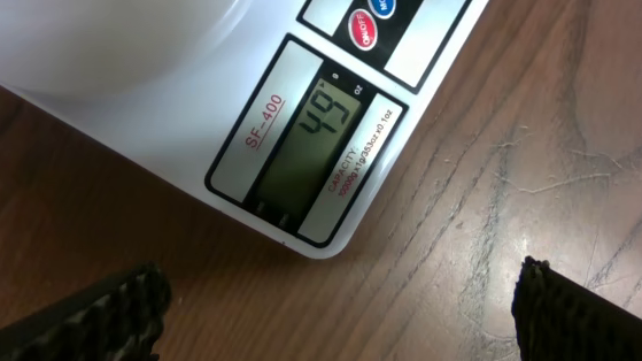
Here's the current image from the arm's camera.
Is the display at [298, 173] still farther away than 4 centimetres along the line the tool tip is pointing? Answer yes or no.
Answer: Yes
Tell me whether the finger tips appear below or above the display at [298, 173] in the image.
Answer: Below
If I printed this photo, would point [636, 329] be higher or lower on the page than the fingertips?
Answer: Lower
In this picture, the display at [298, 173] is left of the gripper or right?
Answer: Left
